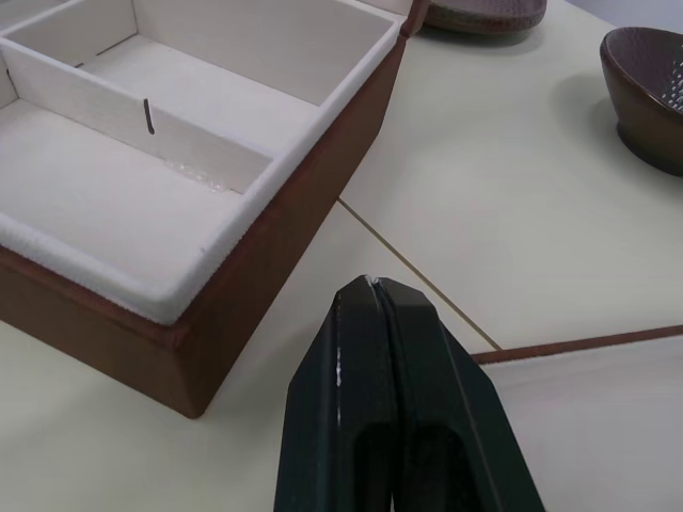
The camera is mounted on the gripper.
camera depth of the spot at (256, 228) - 10.9 cm
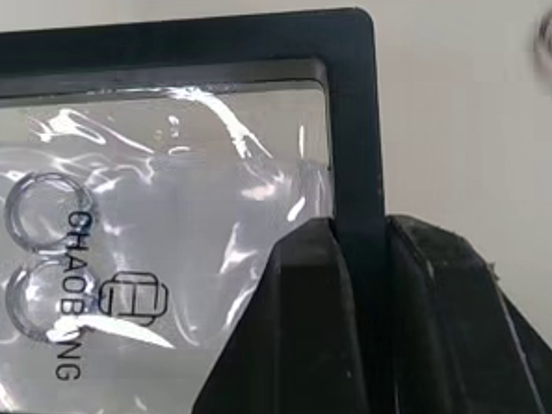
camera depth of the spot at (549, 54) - 16.1 cm
